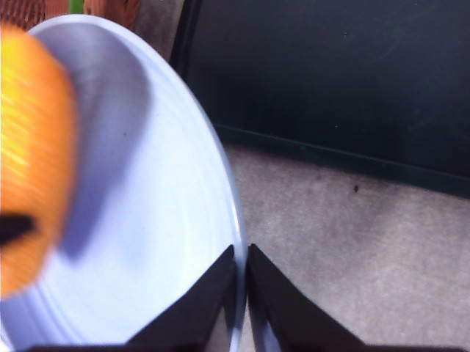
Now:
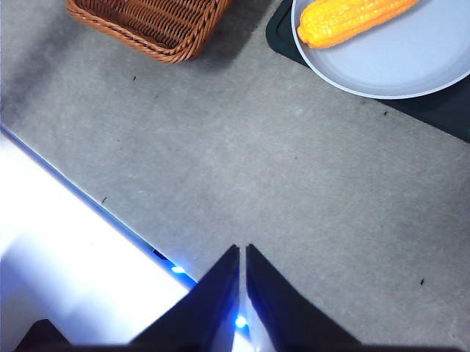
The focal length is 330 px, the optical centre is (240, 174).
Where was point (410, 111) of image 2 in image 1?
[395, 179]
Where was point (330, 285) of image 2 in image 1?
out of view
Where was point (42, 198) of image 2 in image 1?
out of view
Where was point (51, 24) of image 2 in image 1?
out of view
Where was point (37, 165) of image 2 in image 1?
out of view
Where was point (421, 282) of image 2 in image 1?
out of view
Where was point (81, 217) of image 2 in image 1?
out of view
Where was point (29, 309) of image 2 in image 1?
out of view
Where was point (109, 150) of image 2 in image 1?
hidden
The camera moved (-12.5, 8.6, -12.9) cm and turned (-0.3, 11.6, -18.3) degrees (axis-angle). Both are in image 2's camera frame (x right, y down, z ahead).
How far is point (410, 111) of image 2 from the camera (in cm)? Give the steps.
In image 1: (395, 179)
Lens distortion: small
With the camera's turn undone = (395, 179) rotated by (0.3, -11.6, 18.3) degrees = (312, 212)
Parallax in y = 212 − 111 = 101 px
Pixels from centre = 212 − 174 = 38 px
Depth = (focal length × move down − pixels from centre × move ahead) ÷ parallax = (330 × 8.6 − 38 × (-12.9)) ÷ 101 = (2838 − (-490.2)) ÷ 101 = 3328.2 ÷ 101 = 33.0 cm
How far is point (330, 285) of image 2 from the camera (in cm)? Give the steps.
In image 1: out of view, so can't triangulate
Estimated depth ≈ 31.9 cm
